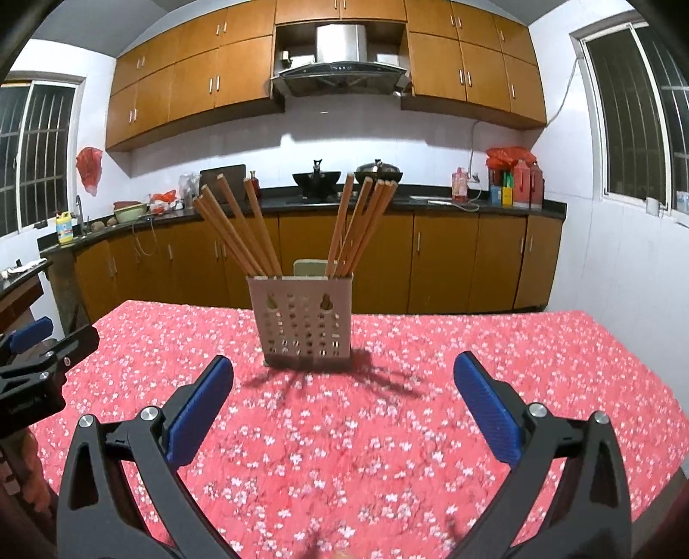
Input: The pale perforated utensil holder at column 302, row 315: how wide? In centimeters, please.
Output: 12.5
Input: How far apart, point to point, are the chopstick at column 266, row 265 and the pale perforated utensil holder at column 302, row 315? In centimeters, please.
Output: 7.6
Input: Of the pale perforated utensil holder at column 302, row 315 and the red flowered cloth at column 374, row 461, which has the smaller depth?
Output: red flowered cloth
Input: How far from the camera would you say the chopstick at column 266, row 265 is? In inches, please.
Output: 12.3
